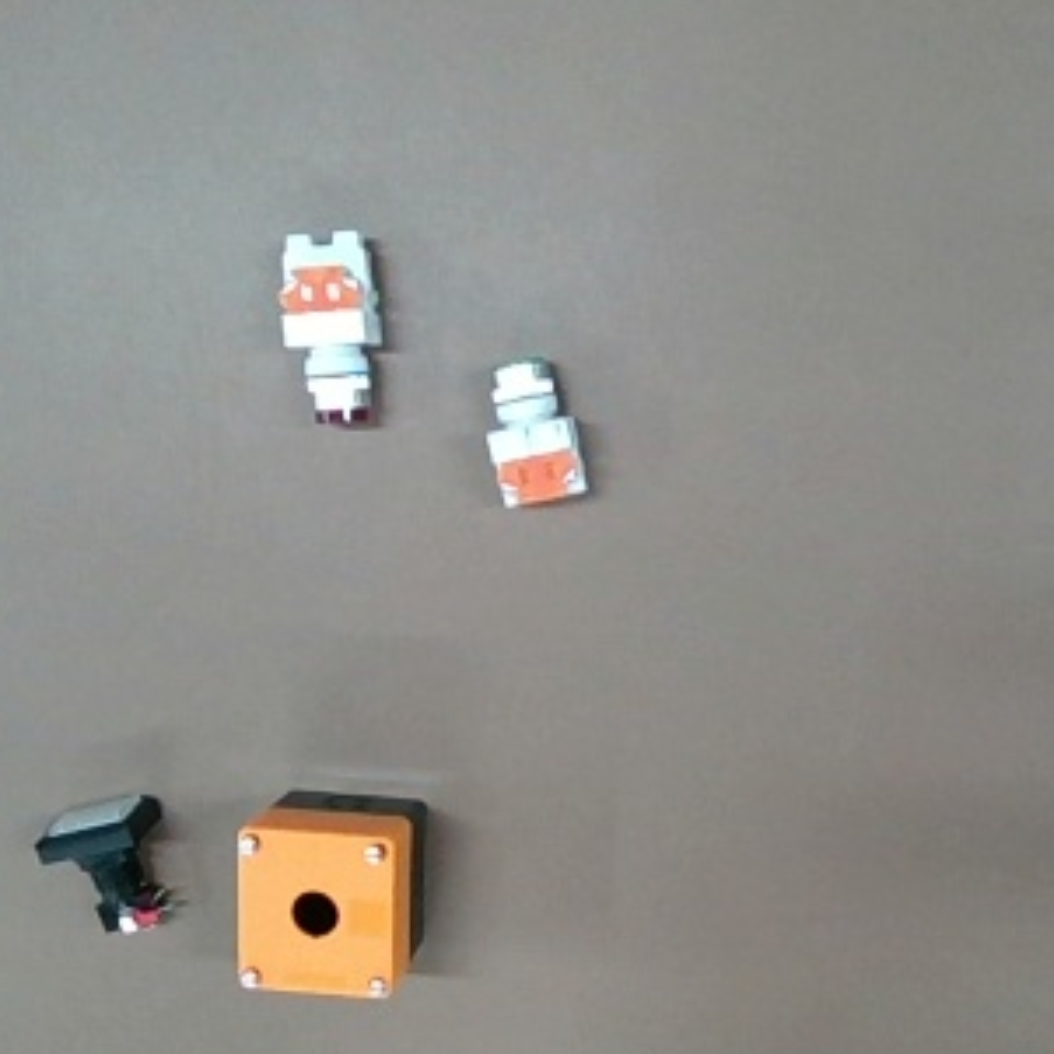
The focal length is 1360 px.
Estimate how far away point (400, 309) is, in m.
0.622
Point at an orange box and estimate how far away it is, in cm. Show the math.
Position in the image: (323, 863)
Endpoints: (240, 890), (422, 898)
Size in pixels = √((422 - 240)² + (898 - 890)²) = 182 px
Physical size ≈ 8.1 cm
Depth = focal length · physical size / size in pixels = 1360 · 8.1 / 182 = 60.5 cm
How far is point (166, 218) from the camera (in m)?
0.619
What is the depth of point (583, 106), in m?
0.601
